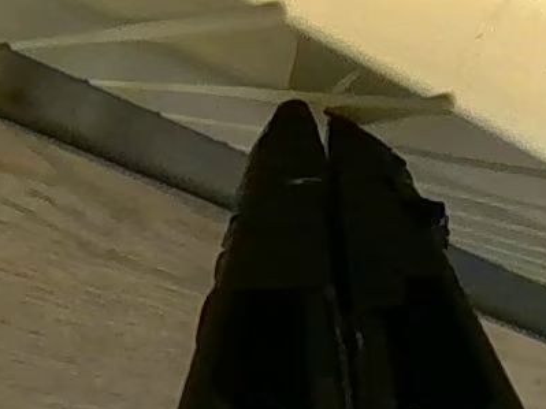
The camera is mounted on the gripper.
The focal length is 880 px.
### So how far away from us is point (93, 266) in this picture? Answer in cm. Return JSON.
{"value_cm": 51.3}

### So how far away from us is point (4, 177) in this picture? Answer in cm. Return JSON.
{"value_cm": 48.4}

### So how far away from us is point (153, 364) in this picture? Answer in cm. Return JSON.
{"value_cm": 53.6}

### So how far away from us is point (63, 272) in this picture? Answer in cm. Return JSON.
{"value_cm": 50.5}

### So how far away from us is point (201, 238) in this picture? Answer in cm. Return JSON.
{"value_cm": 54.0}

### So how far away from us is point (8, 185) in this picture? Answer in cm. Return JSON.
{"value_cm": 48.6}

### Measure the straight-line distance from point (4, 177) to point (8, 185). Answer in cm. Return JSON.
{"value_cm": 0.5}

